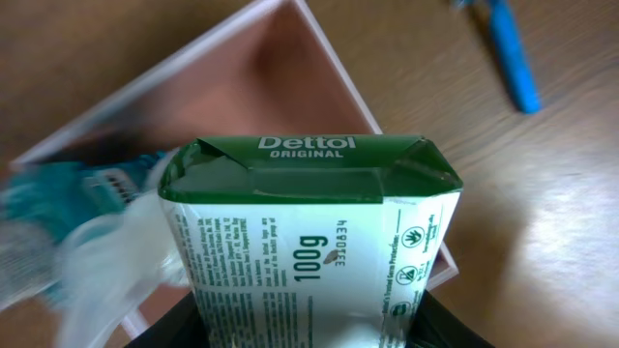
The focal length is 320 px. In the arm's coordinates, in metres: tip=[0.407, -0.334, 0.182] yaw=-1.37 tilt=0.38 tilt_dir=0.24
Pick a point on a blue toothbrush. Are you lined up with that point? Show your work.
Blue toothbrush: at (504, 29)
Where the gripper would land: (307, 285)
Offset right in the picture ~ 0.148 m
Offset up in the picture ~ 0.138 m
Picture right, in the arm's axes = (cos(yaw), sin(yaw)) = (cos(-1.37), sin(-1.37)) = (0.199, -0.980)
Picture up, in the arm's axes = (-sin(yaw), cos(yaw)) = (0.980, 0.199)
Move = offset right * picture right + offset up * picture up = 0.148 * (0.199, -0.980) + 0.138 * (0.980, 0.199) = (0.165, -0.118) m
New position = tip + move = (0.407, -0.334) + (0.165, -0.118) = (0.572, -0.452) m
Distance to move = sqrt(0.165**2 + (-0.118)**2) = 0.203 m
Lined up (within 0.02 m)? 0.203 >= 0.02, so no
